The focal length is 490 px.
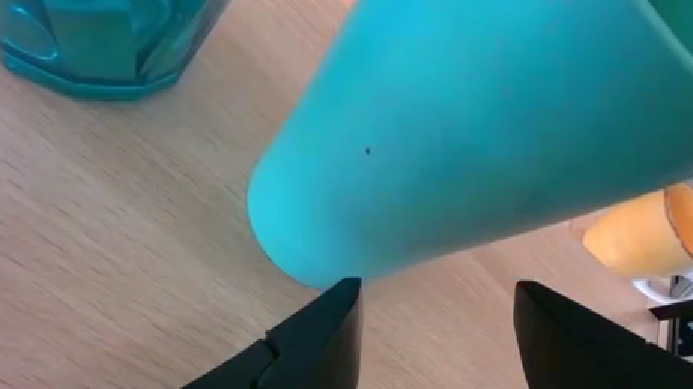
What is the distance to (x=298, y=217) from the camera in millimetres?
137

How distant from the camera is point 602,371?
2.57 inches

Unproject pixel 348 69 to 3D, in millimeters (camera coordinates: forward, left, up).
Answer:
(99, -1, 25)

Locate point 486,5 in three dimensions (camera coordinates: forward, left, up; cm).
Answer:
(6.6, -1.9, 2.6)

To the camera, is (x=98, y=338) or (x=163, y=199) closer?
(x=98, y=338)

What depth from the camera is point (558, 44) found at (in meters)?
0.062

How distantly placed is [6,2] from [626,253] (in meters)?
0.281

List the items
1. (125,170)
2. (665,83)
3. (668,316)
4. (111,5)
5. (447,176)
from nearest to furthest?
(665,83) < (447,176) < (111,5) < (125,170) < (668,316)

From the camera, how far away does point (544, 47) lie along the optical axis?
0.063 m

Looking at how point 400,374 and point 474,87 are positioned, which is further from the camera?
point 400,374

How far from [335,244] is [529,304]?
5.7 centimetres

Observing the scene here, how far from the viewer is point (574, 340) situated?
7.4cm

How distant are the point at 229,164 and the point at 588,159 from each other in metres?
0.124

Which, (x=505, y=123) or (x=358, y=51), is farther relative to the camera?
(x=358, y=51)

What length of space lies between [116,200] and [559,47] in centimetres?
12.9

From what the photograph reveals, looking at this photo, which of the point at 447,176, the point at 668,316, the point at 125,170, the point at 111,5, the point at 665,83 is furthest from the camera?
the point at 668,316

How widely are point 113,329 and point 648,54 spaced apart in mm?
137

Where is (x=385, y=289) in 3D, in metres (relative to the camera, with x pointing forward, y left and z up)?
(0.182, -0.015, -0.036)

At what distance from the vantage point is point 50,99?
0.492 ft

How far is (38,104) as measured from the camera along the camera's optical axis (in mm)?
148

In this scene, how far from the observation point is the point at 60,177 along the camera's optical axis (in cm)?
14.3

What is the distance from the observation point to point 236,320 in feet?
0.496

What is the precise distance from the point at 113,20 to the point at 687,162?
13.0 cm
